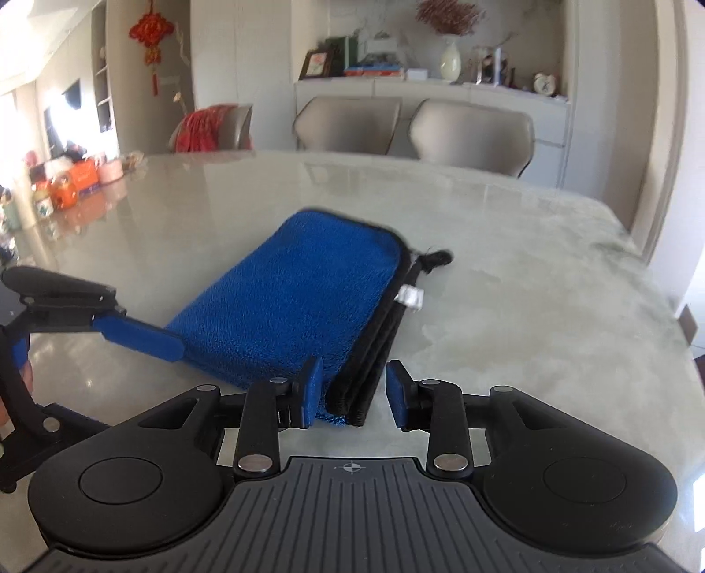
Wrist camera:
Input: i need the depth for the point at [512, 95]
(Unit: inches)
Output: Approx. 40.2 in
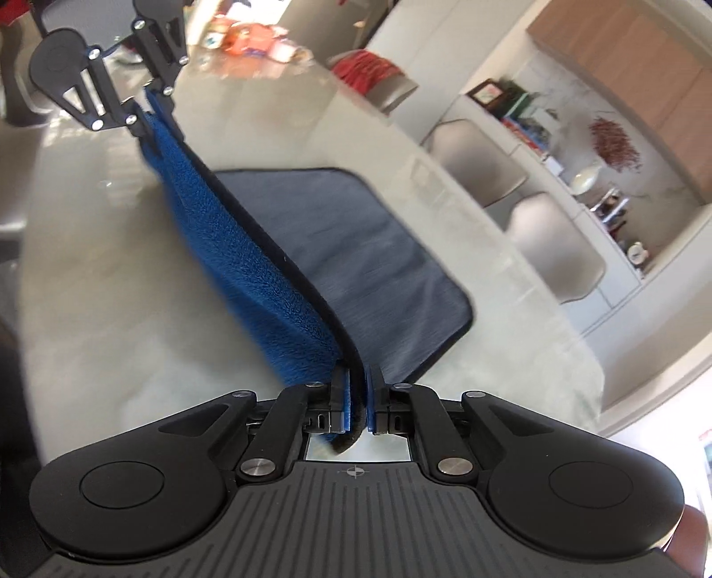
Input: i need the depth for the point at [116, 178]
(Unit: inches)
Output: Approx. 9.5 in
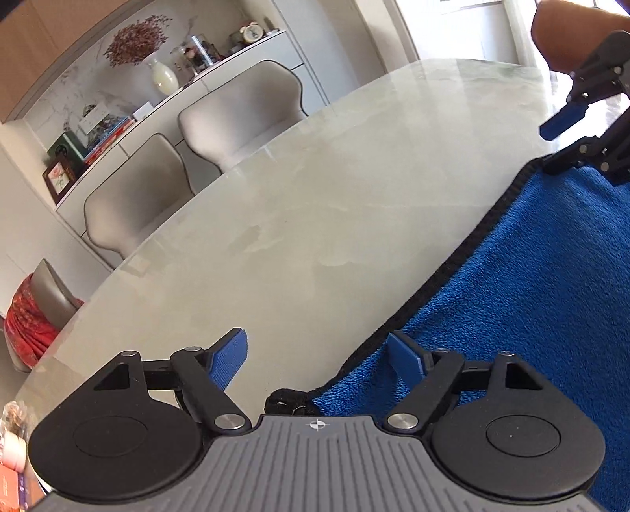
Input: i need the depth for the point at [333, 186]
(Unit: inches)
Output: Approx. 11.9 in
